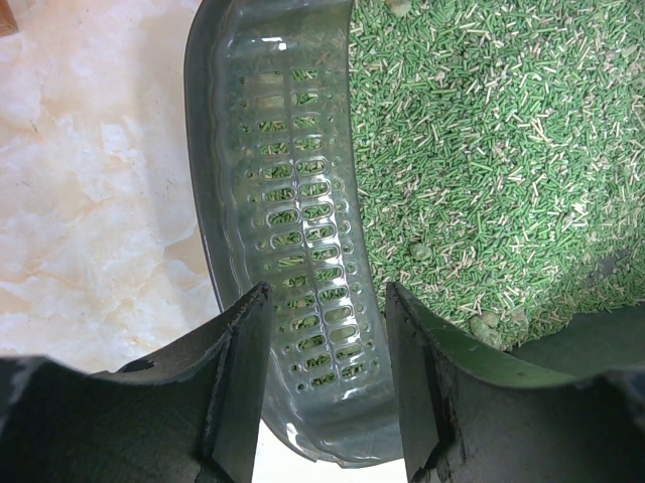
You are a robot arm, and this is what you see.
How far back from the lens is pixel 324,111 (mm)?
177 mm
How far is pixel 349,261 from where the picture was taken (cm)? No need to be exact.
19 cm
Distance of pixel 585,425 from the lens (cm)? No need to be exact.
4 cm
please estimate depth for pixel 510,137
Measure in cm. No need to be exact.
22 cm
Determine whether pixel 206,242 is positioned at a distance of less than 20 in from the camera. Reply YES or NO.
YES
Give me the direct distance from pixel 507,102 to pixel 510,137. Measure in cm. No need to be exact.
2 cm
